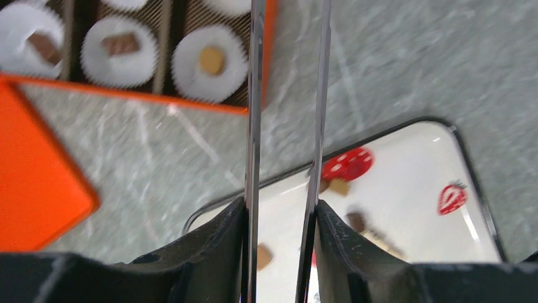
**The gripper needs to line up with the chocolate at column 120, row 45; what side-to-side move does that take?**
left by 0.195 metres

**The gripper needs to line up with the strawberry-print tray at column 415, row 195; what side-to-side move does that take?**
right by 0.151 metres

**would 0.05 metres of forward travel leave the gripper short of the strawberry-print tray
Answer yes or no.**
yes

